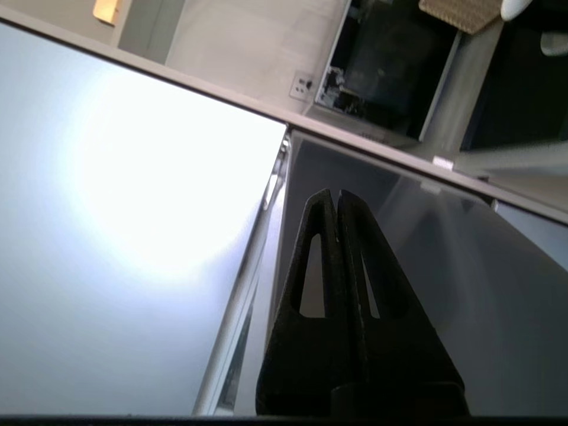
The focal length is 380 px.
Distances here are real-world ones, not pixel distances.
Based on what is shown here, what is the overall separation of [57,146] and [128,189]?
0.134m

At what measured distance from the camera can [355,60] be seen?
863 millimetres

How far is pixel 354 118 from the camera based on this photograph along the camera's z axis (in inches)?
34.35

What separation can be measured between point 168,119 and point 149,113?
32mm

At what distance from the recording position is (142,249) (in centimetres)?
66.0

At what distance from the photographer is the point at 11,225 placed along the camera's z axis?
0.657m

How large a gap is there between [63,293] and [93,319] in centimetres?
6.7

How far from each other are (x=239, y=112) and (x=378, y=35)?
0.432 meters

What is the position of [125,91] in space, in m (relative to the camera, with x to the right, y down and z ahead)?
(-0.260, -0.200, 0.638)

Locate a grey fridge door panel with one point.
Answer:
[455,284]

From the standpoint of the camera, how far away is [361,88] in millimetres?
868

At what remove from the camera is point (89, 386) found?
0.682 metres

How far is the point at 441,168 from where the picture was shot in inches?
28.10

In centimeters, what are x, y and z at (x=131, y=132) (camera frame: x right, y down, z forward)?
(-25.3, -13.4, 64.5)

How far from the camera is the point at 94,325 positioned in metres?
0.672
